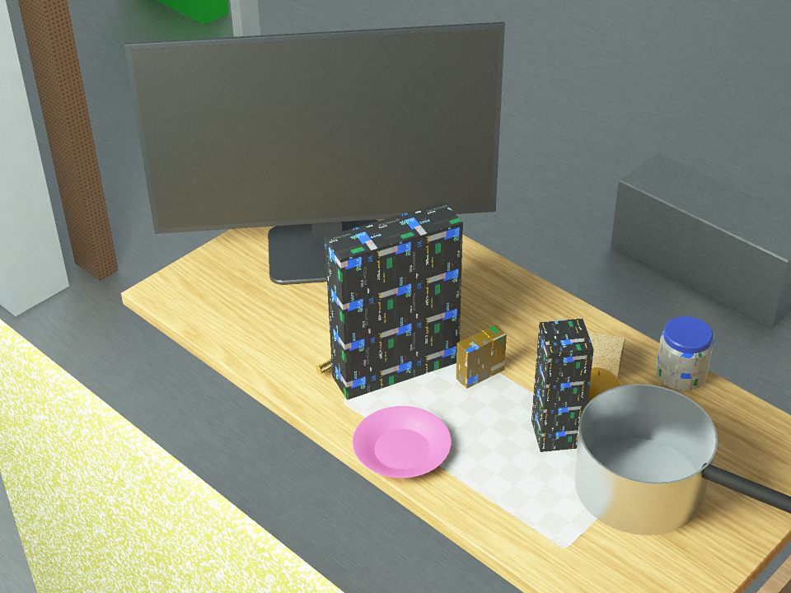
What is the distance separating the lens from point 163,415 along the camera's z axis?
3328 millimetres

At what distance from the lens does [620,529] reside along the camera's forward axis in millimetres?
1906

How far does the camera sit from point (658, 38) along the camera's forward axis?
4.777 m

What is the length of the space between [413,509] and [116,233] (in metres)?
2.186

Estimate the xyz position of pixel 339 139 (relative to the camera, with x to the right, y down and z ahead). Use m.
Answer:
(-0.096, -0.271, 2.251)

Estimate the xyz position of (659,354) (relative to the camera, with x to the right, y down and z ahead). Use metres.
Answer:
(0.429, 0.094, 2.123)

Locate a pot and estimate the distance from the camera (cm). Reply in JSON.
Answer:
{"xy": [652, 452], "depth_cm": 202.0}

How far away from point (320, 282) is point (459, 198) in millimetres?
293

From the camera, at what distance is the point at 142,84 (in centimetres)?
214.6

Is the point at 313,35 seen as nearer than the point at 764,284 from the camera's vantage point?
Yes

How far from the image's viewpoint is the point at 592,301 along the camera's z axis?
11.987 feet

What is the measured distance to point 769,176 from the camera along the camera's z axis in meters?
4.103

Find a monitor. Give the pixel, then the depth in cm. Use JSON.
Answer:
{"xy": [317, 132], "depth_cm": 223.7}

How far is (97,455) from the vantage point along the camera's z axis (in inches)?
75.97

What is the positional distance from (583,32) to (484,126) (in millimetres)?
2696

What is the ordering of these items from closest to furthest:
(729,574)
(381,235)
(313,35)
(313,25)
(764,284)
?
(729,574) < (381,235) < (313,35) < (764,284) < (313,25)

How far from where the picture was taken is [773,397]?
11.011ft

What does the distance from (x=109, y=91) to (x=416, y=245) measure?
282.0 centimetres
